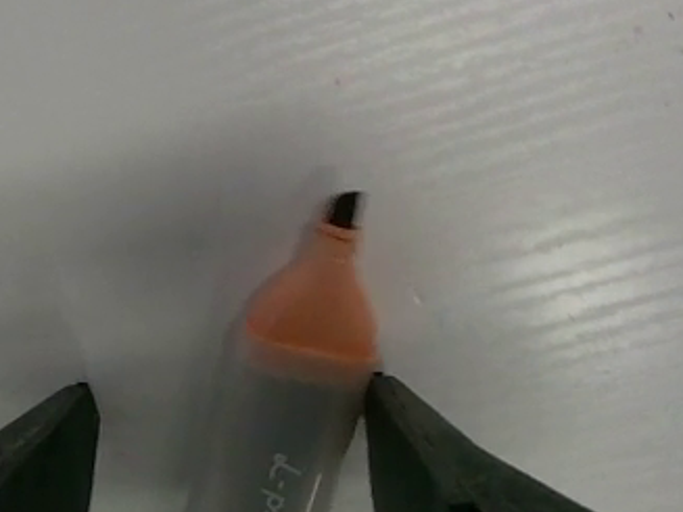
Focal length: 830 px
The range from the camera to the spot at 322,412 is one hundred forty-three millimetres.
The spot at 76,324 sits one hundred forty-three millimetres from the camera.
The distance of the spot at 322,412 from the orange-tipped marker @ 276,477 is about fifteen millimetres.
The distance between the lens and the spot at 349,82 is one hundred thirty-five millimetres.
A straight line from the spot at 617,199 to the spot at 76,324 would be ninety-six millimetres long.
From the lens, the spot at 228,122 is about one hundred thirty-five millimetres away.
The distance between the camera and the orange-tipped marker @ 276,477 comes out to one hundred forty-six millimetres.
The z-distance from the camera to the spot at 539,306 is one hundred fifty millimetres.
